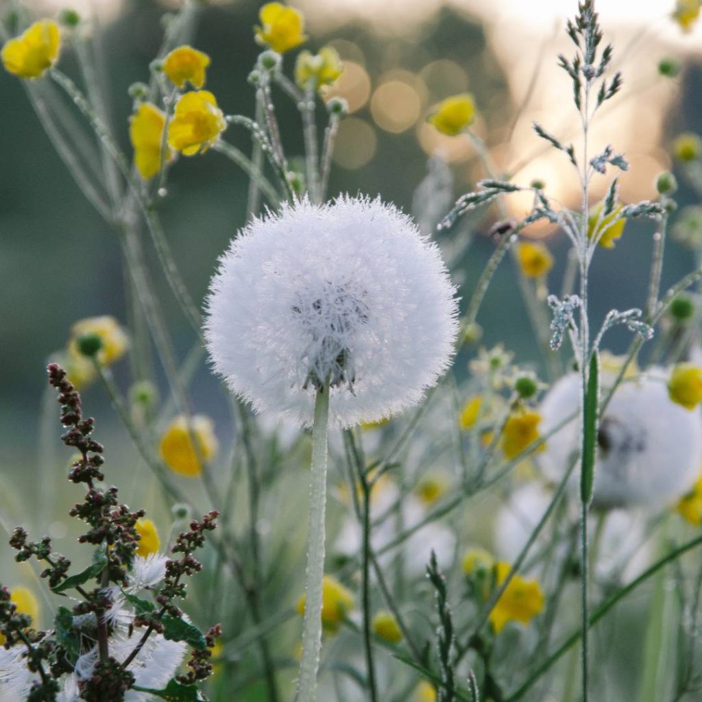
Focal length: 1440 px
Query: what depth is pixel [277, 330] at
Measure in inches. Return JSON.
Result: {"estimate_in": 10.9}
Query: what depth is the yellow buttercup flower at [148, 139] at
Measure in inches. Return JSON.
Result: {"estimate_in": 13.9}
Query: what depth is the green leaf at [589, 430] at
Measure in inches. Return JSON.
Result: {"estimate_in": 10.6}
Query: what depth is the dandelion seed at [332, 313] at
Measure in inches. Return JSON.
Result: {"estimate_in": 10.9}
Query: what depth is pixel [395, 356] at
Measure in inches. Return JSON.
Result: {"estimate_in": 11.0}
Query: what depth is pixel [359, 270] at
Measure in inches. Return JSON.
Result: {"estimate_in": 10.9}
